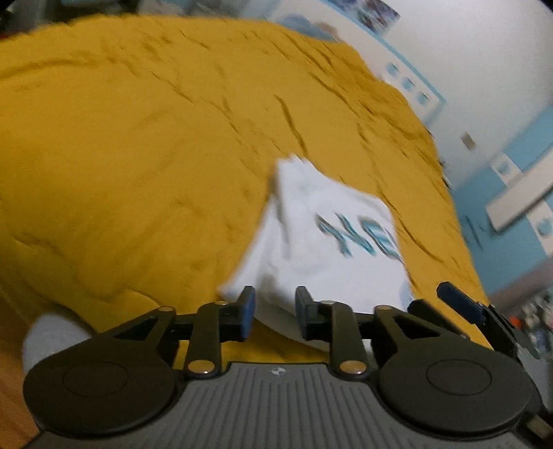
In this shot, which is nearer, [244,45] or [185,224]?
[185,224]

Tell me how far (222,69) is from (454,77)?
201.9cm

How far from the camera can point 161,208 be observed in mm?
233

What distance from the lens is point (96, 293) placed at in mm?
176

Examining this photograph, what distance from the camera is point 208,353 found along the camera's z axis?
6.5 cm

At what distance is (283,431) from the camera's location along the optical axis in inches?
1.59

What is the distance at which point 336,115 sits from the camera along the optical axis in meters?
0.821

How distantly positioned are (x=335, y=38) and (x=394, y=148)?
1013 millimetres

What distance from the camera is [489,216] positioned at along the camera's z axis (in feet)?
4.976

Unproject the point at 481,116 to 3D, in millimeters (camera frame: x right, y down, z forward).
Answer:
(1743, -981, 1542)

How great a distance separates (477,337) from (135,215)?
2.508 ft

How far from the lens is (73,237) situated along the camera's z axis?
0.540ft

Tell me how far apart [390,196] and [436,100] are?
1.734 m

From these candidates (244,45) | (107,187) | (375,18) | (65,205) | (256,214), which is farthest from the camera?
(375,18)

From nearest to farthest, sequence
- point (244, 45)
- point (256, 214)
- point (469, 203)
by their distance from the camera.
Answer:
1. point (256, 214)
2. point (244, 45)
3. point (469, 203)

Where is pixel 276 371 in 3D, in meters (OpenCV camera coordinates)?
(-0.001, 0.036, 0.059)

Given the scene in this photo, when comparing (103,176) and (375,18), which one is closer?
(103,176)

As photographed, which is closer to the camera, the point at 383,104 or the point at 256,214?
the point at 256,214

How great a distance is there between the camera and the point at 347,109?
97.4 centimetres

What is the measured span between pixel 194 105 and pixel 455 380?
430mm

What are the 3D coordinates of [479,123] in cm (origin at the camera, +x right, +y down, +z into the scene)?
(174.6, -92.6, 158.5)

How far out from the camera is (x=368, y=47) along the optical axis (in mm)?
1560

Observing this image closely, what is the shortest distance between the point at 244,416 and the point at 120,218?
0.700 feet
